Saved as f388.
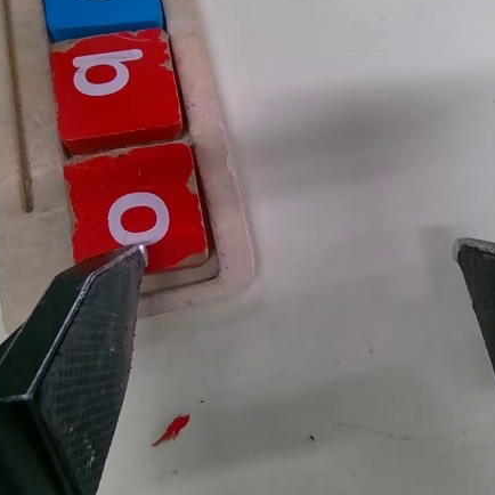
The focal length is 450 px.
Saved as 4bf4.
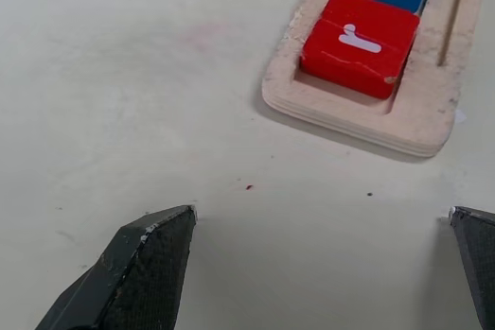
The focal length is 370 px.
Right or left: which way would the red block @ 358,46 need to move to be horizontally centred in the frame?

left

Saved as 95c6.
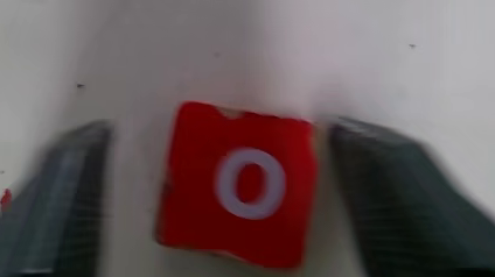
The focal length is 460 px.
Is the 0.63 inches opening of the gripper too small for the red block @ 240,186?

yes

